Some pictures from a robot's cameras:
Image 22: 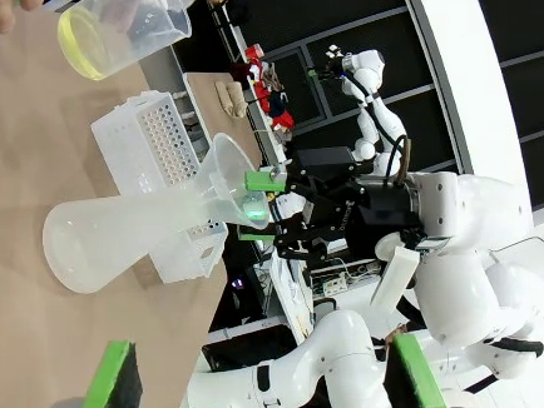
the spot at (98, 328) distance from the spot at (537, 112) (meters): 4.74
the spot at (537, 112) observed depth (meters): 4.05
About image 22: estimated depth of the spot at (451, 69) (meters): 3.97
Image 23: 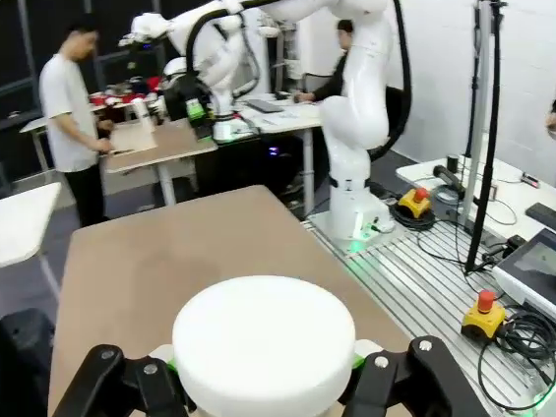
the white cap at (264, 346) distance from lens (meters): 0.09
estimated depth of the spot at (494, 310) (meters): 0.65
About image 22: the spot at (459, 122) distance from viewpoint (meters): 4.11
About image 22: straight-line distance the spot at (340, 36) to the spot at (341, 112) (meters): 0.74
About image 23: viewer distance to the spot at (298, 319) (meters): 0.10
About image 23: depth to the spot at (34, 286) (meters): 2.03
